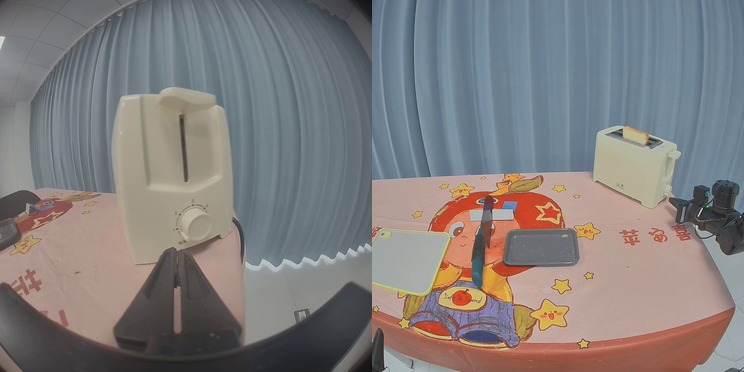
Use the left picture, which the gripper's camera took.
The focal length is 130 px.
Prompt: Quick one: depth of the dial at (195,224)?
Response: 0.111 m

Prompt: Estimate the distance between the camera and the spot at (94,179).
Response: 1.029 m

Prompt: depth of the spot at (75,150)
Response: 1.057 m

Prompt: what depth is the spot at (233,135) at
Response: 0.703 m

Prompt: What's the distance from my viewpoint to the spot at (135,225)?
Response: 0.101 m

Prompt: If I'm looking through this camera, how far away is the spot at (270,138)?
Response: 0.632 m

